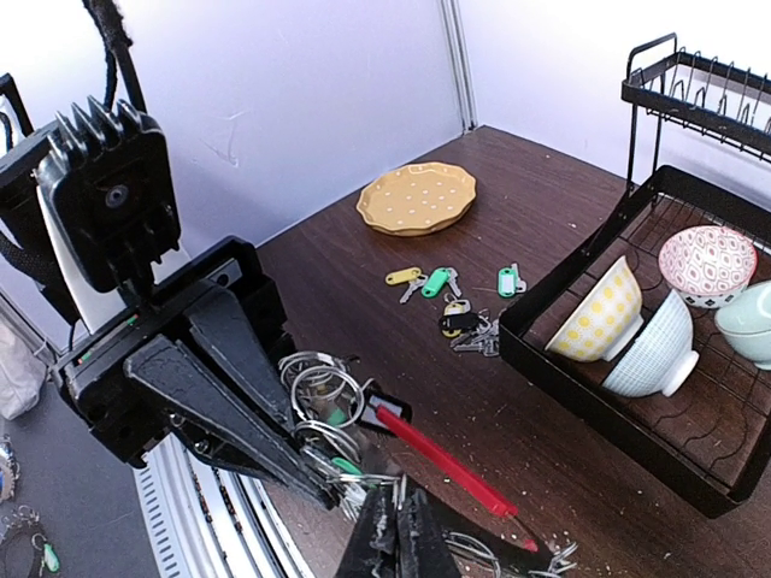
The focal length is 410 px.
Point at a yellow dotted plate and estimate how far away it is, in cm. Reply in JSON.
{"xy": [418, 199], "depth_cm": 66.1}
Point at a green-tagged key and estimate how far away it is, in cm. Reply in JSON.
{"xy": [431, 288], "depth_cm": 52.0}
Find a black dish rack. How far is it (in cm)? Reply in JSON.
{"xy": [702, 438], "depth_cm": 28.7}
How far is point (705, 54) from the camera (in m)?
0.370
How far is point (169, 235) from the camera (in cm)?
11.2
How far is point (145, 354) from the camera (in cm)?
11.9
